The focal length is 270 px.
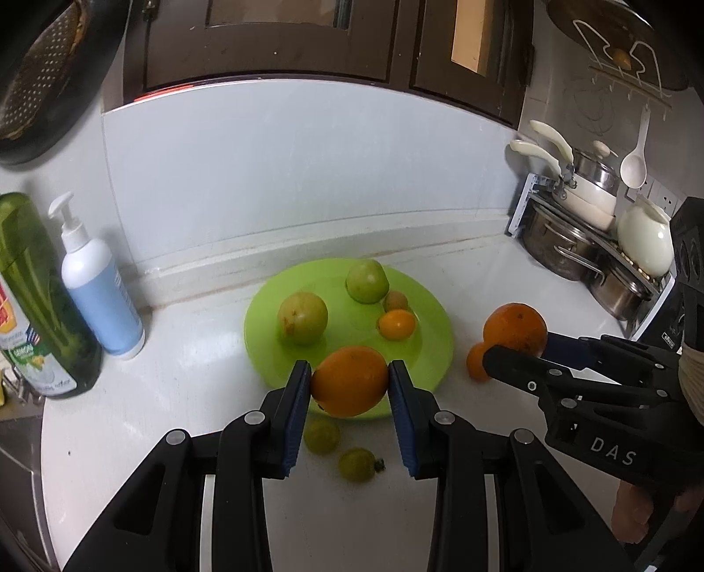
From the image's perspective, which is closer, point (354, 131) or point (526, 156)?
point (354, 131)

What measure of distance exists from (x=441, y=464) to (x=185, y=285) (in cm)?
33.3

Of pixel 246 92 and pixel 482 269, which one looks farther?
pixel 482 269

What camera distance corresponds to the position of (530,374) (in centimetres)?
10.6

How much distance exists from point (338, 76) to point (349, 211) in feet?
0.664

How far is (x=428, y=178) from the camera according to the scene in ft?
1.262

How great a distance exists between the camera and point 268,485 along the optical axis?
0.542ft

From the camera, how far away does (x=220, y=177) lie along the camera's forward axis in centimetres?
25.1

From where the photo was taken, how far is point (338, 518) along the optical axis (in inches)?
5.99

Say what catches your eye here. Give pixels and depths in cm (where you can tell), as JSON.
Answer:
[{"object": "green plate", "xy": [434, 343], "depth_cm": 27.2}, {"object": "rack", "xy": [584, 229]}, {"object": "white-blue pump bottle", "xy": [99, 282]}, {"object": "small orange fruit", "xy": [396, 324], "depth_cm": 27.0}, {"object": "green dish-soap bottle", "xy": [33, 304]}]

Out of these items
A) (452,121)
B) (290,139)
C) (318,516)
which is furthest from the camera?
(452,121)

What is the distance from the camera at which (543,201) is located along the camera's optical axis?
44.0 cm

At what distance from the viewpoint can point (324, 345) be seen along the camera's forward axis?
0.891 feet

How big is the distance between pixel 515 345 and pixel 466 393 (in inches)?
5.39

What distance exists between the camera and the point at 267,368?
0.747 ft

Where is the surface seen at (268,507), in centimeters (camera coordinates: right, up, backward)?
(-6.0, -15.6, -15.1)

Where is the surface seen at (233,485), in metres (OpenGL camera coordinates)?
(-0.027, -0.043, -0.047)

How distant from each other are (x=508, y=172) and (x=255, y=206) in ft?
1.664
